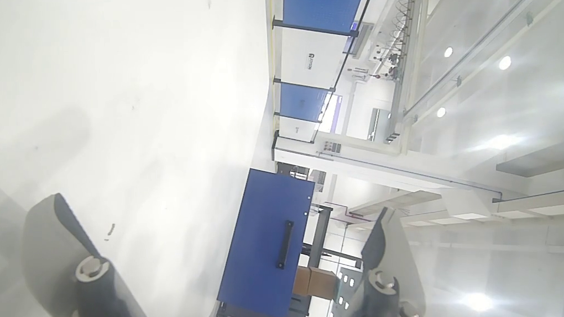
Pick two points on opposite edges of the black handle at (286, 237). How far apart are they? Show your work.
Physical size ≈ 14.0 cm
Endpoints: (280, 268), (290, 220)
Size in pixels = √((290 − 280)² + (268 − 220)²) = 49 px
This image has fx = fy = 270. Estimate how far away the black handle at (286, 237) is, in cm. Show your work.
Depth = focal length × physical size ÷ size in pixels = 270 × 14.0 ÷ 49 = 77.1 cm
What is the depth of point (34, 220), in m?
0.089
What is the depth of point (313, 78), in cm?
464.5
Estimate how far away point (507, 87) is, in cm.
434.5
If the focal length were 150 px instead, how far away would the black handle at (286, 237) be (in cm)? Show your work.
Depth = focal length × physical size ÷ size in pixels = 150 × 14.0 ÷ 49 = 42.9 cm
